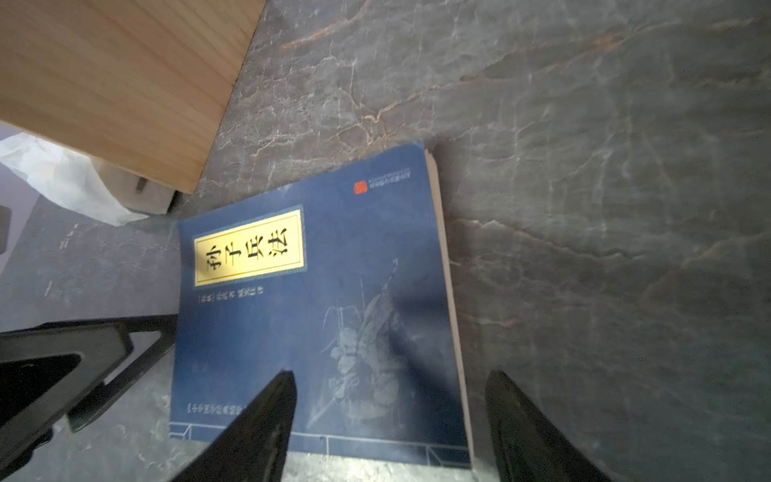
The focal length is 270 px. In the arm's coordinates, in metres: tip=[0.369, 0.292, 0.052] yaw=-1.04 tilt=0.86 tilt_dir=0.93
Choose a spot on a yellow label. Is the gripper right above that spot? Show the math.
Yellow label: at (258, 248)
Going straight down, the gripper lands at: (410, 375)
Gap right in the picture ~ -0.091 m
Gap up in the picture ~ 0.059 m
Picture right, in the arm's axes = (cos(yaw), sin(yaw)) = (cos(-1.04), sin(-1.04)) = (0.506, -0.862)
Picture up, in the arm's axes = (-sin(yaw), cos(yaw)) = (0.862, 0.506)
Move = gap right * picture right + gap up * picture up = -0.091 * (0.506, -0.862) + 0.059 * (0.862, 0.506) = (0.005, 0.108) m
Target = tip + move = (0.369, 0.292) + (0.005, 0.108) = (0.374, 0.400) m
Length of the move = sqrt(0.005**2 + 0.108**2) = 0.108 m
Lined up (within 0.02 m)? 0.108 >= 0.02, so no
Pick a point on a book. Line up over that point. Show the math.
Book: at (317, 286)
Going straight down, the gripper lands at: (410, 375)
Gap right in the picture ~ -0.049 m
Gap up in the picture ~ 0.037 m
Picture right, in the arm's axes = (cos(yaw), sin(yaw)) = (cos(-1.04), sin(-1.04)) = (0.506, -0.862)
Picture up, in the arm's axes = (-sin(yaw), cos(yaw)) = (0.862, 0.506)
Move = gap right * picture right + gap up * picture up = -0.049 * (0.506, -0.862) + 0.037 * (0.862, 0.506) = (0.007, 0.061) m
Target = tip + move = (0.369, 0.292) + (0.007, 0.061) = (0.376, 0.353) m
Length of the move = sqrt(0.007**2 + 0.061**2) = 0.061 m
Lined up before the move (within 0.02 m)? 0.061 >= 0.02, so no
